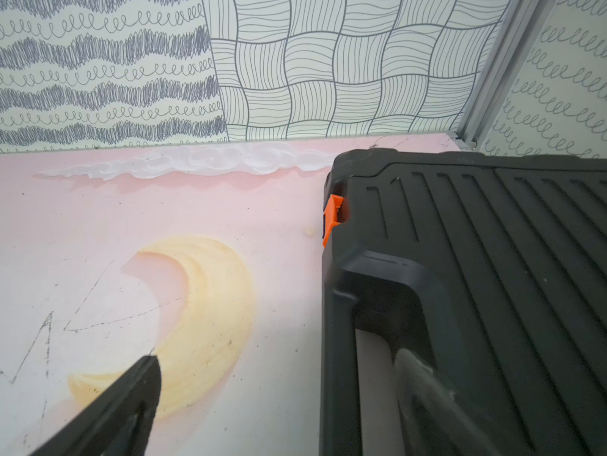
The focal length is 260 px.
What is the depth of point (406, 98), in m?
0.39
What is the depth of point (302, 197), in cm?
30.3
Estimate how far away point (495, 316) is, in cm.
11.8
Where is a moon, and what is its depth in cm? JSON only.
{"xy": [201, 349], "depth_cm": 19.1}
